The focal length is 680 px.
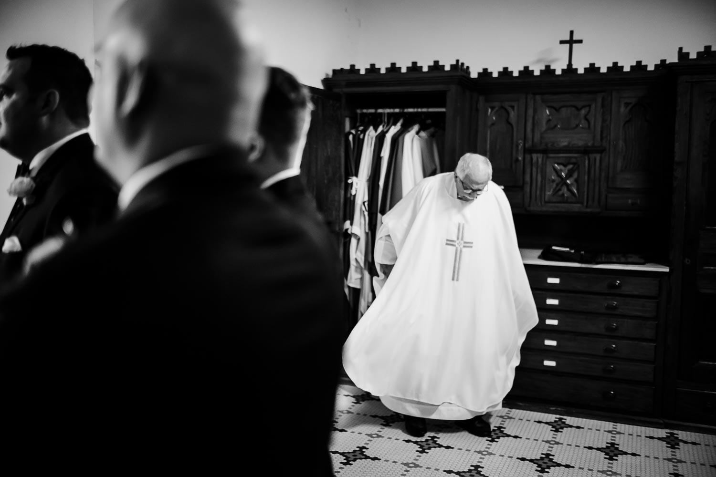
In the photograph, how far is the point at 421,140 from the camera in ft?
14.5

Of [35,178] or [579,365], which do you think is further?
[579,365]

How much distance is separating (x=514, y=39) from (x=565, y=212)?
1382 mm

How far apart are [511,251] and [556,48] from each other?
1.71m

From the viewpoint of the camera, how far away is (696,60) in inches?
148

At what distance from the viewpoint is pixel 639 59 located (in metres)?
4.62

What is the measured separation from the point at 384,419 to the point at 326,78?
2.22m

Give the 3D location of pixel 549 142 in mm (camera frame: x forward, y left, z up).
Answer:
(4348, -1214, 611)

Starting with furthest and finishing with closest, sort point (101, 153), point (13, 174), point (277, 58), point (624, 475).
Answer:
1. point (277, 58)
2. point (624, 475)
3. point (13, 174)
4. point (101, 153)

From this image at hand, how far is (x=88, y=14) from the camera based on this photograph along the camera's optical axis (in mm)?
2510

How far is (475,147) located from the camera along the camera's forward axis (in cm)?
454

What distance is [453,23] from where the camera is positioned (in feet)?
16.6

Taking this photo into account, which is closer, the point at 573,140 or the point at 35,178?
the point at 35,178

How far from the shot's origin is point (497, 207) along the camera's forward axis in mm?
3914

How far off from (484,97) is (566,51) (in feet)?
2.50

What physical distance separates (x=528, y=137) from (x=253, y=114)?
398 cm

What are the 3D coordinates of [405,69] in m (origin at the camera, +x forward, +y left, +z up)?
(5.23, -0.36, 1.29)

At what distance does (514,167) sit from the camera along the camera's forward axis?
442 cm

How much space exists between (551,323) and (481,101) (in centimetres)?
150

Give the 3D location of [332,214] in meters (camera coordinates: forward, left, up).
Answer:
(4.44, 0.16, 0.15)

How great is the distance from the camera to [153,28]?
1.81 ft

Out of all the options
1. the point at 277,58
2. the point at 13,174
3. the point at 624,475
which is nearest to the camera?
the point at 13,174

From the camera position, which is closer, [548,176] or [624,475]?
[624,475]
